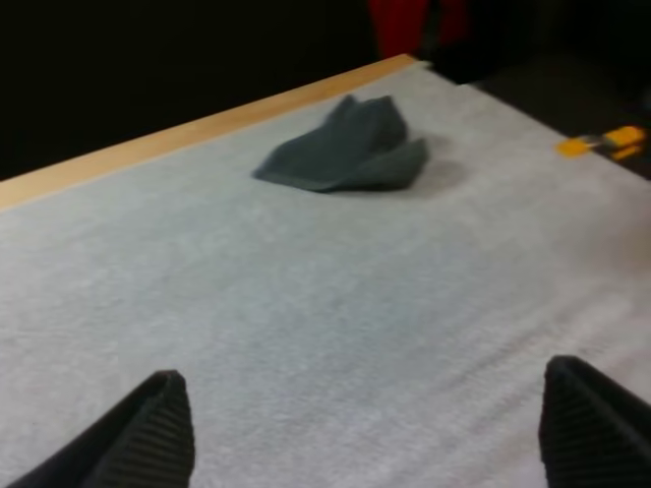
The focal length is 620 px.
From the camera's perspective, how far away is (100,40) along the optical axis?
825mm

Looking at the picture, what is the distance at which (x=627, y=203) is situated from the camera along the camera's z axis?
68.8 cm

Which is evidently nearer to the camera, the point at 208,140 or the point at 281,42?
the point at 208,140

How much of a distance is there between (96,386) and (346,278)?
0.776ft

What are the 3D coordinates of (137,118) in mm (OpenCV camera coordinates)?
(-288, -196, 892)

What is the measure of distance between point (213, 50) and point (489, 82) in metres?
0.411

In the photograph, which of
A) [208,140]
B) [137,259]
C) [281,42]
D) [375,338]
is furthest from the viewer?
[281,42]

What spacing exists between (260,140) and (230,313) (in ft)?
0.961

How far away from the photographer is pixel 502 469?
0.447 meters

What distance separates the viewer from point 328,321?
21.67 inches

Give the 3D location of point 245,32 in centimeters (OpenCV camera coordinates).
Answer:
(-13.6, -32.5, 90.6)

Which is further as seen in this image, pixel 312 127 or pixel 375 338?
pixel 312 127

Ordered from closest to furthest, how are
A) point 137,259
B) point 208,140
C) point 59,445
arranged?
point 59,445
point 137,259
point 208,140

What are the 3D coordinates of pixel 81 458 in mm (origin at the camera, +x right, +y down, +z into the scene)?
(-30, 24, 73)

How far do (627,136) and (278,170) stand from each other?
0.458m

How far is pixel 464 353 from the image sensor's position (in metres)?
0.526

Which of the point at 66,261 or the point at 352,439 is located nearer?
the point at 352,439

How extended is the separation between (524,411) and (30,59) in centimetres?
72.7

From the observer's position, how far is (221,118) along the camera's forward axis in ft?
2.668

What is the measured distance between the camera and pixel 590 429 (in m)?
0.085

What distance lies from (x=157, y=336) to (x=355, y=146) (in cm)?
33.0

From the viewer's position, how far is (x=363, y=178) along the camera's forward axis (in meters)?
0.691

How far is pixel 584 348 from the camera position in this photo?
1.744 ft
